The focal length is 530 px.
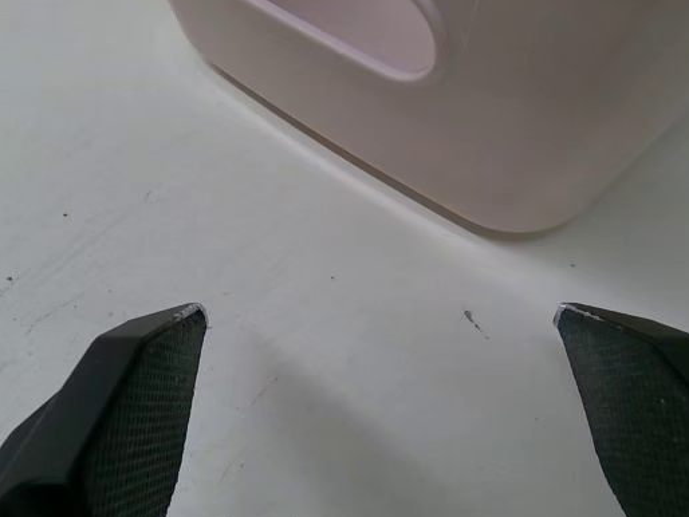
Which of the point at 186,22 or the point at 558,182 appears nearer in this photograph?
the point at 558,182

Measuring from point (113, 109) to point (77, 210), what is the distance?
38mm

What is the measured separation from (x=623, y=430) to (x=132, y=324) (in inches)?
3.07

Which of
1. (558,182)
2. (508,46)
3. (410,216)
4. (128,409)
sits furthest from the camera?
(410,216)

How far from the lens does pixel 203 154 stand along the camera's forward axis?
6.39 inches

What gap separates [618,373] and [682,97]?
4.9 cm

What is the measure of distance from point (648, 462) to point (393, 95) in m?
0.085

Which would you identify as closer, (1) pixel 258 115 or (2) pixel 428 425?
(2) pixel 428 425

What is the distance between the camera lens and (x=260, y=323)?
139mm

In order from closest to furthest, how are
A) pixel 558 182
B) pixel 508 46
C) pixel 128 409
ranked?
pixel 128 409 → pixel 508 46 → pixel 558 182

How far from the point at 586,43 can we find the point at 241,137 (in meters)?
0.110

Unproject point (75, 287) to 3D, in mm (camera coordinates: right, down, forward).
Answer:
(-75, 8, 146)

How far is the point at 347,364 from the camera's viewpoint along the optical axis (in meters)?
0.133

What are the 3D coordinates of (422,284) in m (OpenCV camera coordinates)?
(0.021, 0.007, 0.142)

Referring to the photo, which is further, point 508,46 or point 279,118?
point 279,118

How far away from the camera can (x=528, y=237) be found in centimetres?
14.7

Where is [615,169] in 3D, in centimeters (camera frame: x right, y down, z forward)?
(5.9, -1.9, 11.3)

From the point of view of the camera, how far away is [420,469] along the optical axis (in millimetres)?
121

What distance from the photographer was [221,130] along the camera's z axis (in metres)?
0.165

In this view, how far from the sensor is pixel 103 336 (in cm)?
7.6

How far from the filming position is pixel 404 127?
0.125 metres

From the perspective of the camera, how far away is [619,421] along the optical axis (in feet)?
0.263

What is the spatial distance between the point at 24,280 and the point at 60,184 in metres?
0.032
